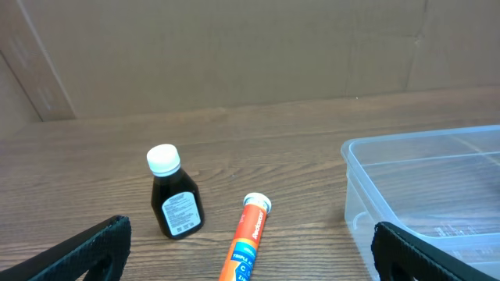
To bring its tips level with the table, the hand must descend 16.5 centimeters.
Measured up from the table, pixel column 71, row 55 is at 15.3 centimeters.
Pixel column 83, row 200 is 0.0 centimeters above the table.
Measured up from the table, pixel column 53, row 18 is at 22.5 centimeters.
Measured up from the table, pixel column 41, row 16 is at 23.1 centimeters.
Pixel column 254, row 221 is 2.6 centimeters above the table.
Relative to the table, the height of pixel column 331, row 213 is 0.0 centimeters.
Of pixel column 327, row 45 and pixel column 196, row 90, pixel column 327, row 45 is higher.
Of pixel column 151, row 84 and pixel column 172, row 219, pixel column 151, row 84 is higher.
